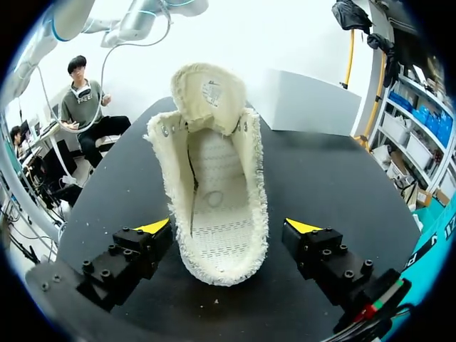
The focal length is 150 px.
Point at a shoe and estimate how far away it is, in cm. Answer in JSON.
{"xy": [214, 185], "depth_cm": 17.5}
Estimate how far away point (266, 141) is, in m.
0.29
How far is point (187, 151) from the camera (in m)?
0.17
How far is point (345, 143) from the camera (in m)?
0.32
